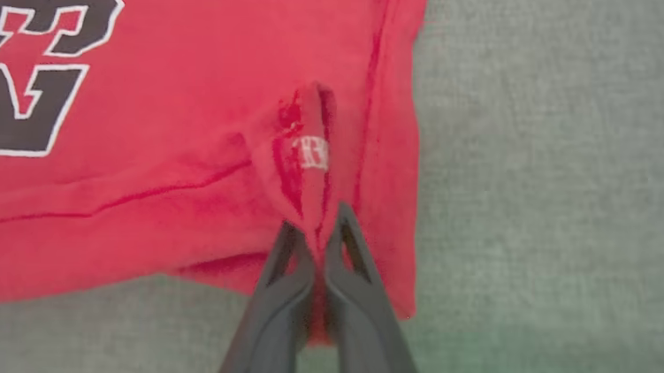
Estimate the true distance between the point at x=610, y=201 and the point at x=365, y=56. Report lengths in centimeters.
Around 9.9 cm
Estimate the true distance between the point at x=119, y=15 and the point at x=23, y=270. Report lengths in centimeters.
Around 10.6 cm
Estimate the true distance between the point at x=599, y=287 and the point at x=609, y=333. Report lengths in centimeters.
Around 1.4 cm
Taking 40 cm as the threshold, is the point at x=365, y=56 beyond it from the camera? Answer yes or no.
No
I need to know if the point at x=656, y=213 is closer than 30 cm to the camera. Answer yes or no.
Yes
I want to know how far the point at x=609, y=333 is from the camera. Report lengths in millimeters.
Around 142 mm
